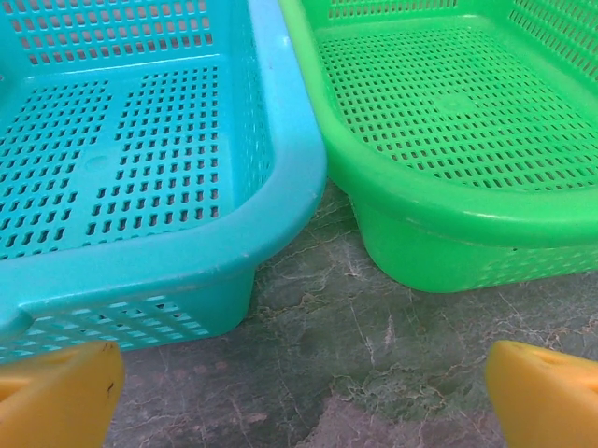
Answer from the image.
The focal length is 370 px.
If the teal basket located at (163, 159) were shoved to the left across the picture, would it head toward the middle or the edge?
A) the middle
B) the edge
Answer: B
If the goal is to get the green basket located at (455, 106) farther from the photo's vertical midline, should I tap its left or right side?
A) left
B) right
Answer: A
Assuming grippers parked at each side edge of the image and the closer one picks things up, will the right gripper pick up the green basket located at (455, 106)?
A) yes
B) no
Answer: A
